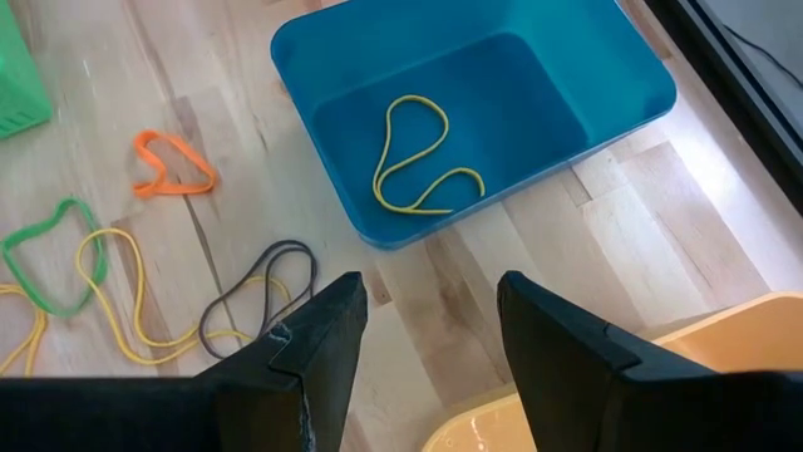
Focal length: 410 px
Give me the side offset to the green basket @ (26, 111), measured from the fingertips. (Unit: centimeters) Round it. Number only. Positive means right. -23
what in-plane offset gets the end effector aligned with the blue basket @ (542, 73) in the wrist cam view
(Unit: centimeters) Round it. Number only. Count right and down as positive. +9, -5
depth from camera for the green basket @ (26, 111)
(Unit: centimeters) Round it. Number only. 23
